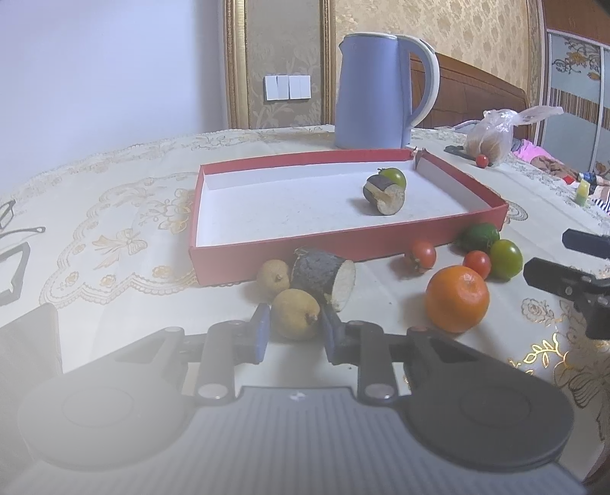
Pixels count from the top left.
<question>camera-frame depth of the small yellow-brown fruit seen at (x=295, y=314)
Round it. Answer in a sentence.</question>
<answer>The depth of the small yellow-brown fruit seen at (x=295, y=314) is 0.14 m.</answer>
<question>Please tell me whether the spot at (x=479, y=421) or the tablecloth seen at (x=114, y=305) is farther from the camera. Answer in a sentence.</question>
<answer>When the spot at (x=479, y=421) and the tablecloth seen at (x=114, y=305) are compared by camera distance, the farther is the tablecloth seen at (x=114, y=305).</answer>
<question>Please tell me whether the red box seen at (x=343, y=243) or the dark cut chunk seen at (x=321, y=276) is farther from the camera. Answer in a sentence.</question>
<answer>Of the red box seen at (x=343, y=243) and the dark cut chunk seen at (x=321, y=276), the more remote from the camera is the red box.</answer>
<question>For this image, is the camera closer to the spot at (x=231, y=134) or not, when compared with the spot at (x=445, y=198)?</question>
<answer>nope</answer>
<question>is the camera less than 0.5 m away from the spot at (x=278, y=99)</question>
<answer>nope</answer>
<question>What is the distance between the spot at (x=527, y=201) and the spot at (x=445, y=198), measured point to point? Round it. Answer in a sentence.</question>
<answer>distance from the spot at (x=527, y=201) to the spot at (x=445, y=198) is roughly 0.18 m</answer>
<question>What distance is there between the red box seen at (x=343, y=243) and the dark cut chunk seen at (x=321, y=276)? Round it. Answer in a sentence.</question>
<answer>Taking depth into account, the red box seen at (x=343, y=243) and the dark cut chunk seen at (x=321, y=276) are 0.05 m apart.</answer>
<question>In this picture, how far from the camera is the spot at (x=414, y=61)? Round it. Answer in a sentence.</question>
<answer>The z-distance from the camera to the spot at (x=414, y=61) is 1.00 m.</answer>
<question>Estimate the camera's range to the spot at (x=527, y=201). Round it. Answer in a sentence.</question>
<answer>Seen from the camera, the spot at (x=527, y=201) lies at a depth of 0.34 m.</answer>
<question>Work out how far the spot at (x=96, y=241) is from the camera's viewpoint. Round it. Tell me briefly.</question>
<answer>The depth of the spot at (x=96, y=241) is 0.25 m.</answer>
